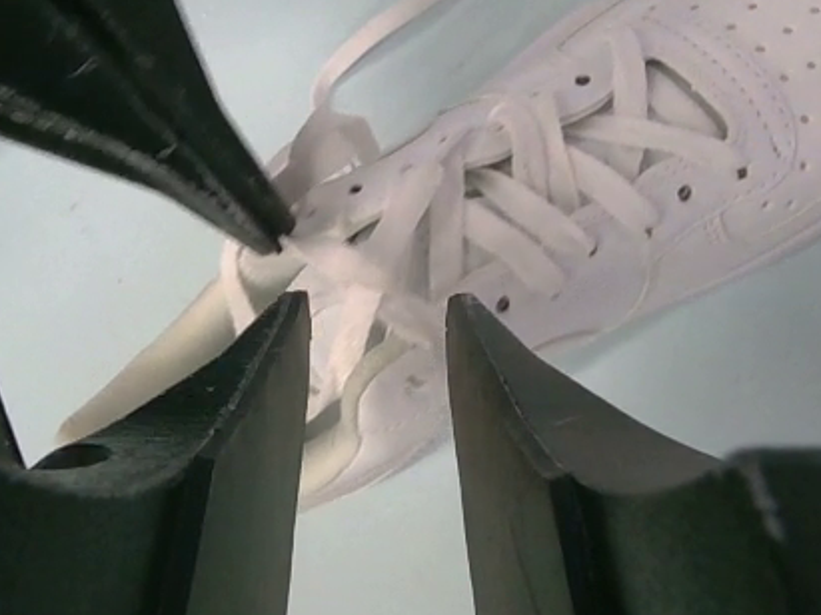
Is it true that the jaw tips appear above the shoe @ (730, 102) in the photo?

no

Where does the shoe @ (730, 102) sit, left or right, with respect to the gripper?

right

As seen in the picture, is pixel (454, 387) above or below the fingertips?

below

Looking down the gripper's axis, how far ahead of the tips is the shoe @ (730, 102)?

5.7 centimetres

